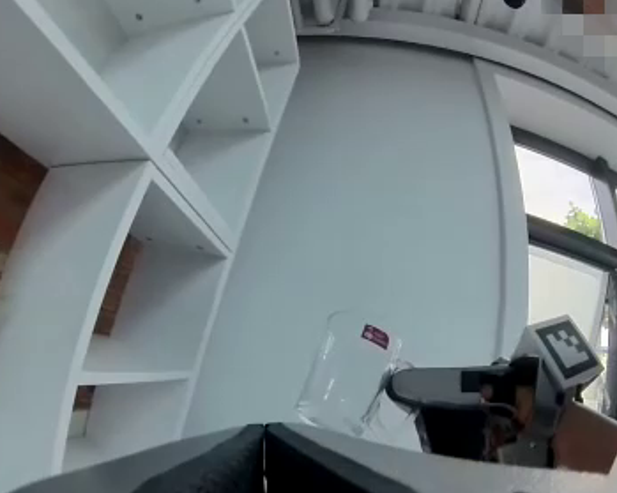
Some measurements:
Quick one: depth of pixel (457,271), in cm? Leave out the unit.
83.1

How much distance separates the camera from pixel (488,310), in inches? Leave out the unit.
30.5

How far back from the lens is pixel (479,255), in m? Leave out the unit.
0.851

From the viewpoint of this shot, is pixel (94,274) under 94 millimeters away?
No

